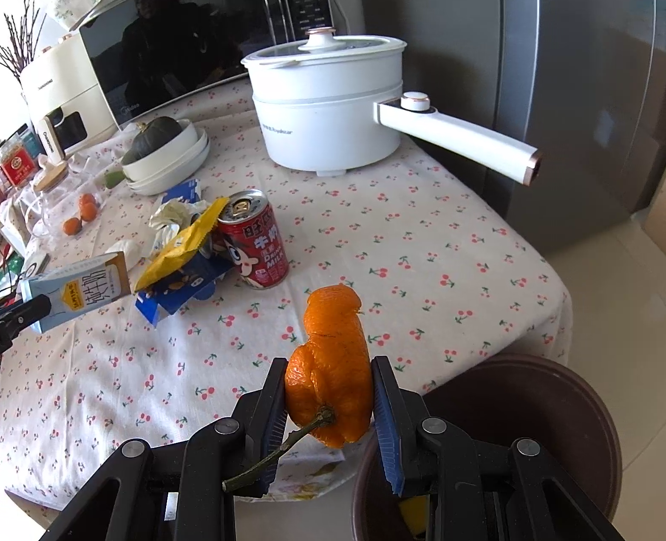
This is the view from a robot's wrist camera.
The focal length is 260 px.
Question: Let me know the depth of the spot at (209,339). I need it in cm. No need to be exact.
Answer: 27 centimetres

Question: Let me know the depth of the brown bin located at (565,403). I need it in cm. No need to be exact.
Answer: 23 centimetres

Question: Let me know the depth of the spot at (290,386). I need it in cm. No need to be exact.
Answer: 10 centimetres

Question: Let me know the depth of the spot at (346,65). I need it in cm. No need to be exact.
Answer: 31 centimetres

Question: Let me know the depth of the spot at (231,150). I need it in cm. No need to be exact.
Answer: 54 centimetres

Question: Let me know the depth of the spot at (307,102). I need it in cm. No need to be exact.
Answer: 35 centimetres

